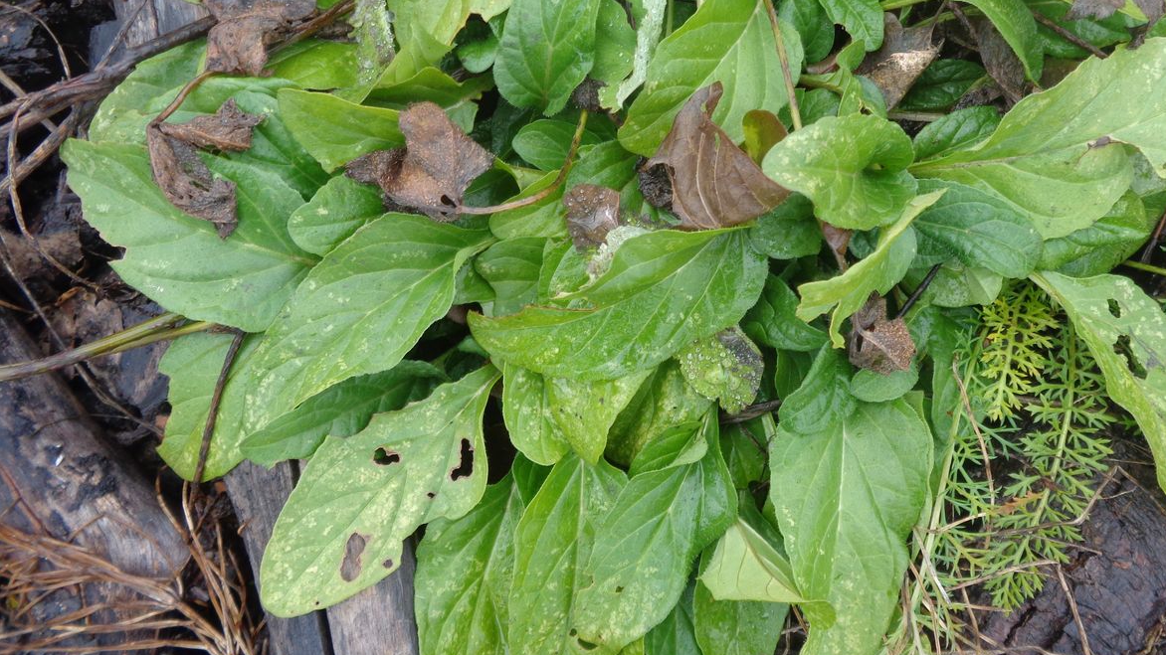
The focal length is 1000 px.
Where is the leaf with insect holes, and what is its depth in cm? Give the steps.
Location: (377, 496)
Endpoints: (263, 604), (496, 382)
Size in pixels = √((496 - 263)² + (604 - 382)²) = 322 px
True size ≈ 8.4 cm
Depth = focal length × true size / size in pixels = 1000 × 8.4 / 322 = 26.1 cm
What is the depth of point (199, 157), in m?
0.246
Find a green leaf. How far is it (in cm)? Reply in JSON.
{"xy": [1108, 130], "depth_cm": 23.7}
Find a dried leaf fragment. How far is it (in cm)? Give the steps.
Location: (711, 170)
Endpoints: (678, 113), (743, 222)
Size in pixels = √((743 - 678)² + (222 - 113)²) = 127 px
True size ≈ 2.8 cm
Depth = focal length × true size / size in pixels = 1000 × 2.8 / 127 = 22.0 cm
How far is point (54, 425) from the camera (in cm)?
30.1
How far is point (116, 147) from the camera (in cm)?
24.2
